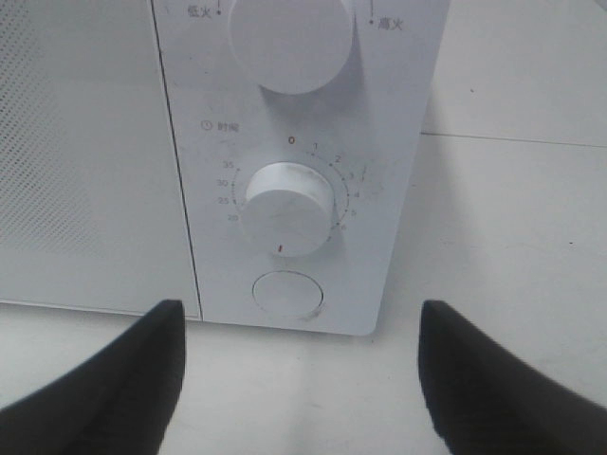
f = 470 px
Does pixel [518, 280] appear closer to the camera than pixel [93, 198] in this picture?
no
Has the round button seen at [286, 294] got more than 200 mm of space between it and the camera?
yes
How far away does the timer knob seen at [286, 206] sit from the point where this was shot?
Looks like 181 mm.
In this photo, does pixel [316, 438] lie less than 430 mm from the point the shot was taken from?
yes
